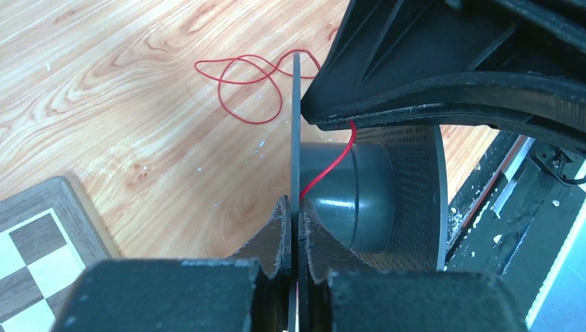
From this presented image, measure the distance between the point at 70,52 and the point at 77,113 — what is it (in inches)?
2.56

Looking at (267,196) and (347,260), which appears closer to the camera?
(347,260)

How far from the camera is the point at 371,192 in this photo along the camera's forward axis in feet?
0.56

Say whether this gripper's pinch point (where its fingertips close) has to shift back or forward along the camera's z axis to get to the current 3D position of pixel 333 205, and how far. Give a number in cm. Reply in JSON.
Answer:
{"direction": "forward", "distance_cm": 2.2}

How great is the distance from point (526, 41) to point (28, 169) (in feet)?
1.18

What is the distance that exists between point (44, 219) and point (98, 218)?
0.04m

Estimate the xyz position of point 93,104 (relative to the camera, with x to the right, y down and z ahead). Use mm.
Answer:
(-201, -63, 290)

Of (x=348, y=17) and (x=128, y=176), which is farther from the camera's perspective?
(x=128, y=176)

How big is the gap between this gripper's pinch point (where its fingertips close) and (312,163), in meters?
0.04

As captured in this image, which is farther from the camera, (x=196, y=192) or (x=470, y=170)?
(x=470, y=170)

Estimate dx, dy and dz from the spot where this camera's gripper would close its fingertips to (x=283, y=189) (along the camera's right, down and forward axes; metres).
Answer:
(-0.014, 0.005, 0.170)

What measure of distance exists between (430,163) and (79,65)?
1.100 ft

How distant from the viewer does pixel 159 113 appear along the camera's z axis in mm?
303

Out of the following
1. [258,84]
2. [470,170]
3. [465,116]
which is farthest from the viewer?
[470,170]

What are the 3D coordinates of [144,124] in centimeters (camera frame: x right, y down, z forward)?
(-15.4, -4.4, 29.8)

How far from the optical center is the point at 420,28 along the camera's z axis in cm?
10.7

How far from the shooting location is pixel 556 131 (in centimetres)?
9.4

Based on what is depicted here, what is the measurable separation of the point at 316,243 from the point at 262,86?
276mm

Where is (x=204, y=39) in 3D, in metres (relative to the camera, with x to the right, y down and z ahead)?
(-0.104, -0.144, 0.330)

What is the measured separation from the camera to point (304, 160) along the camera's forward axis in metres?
0.18

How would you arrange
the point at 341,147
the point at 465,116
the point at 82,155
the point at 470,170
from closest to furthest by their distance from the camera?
the point at 465,116 < the point at 341,147 < the point at 82,155 < the point at 470,170

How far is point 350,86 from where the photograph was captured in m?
0.13

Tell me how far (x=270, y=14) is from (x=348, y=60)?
0.883 feet

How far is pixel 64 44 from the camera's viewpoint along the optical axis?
294 millimetres

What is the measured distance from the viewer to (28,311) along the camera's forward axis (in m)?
0.23

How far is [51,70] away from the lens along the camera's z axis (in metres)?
0.29

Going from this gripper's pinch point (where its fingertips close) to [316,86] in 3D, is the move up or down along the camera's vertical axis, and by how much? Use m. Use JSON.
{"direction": "up", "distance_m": 0.057}
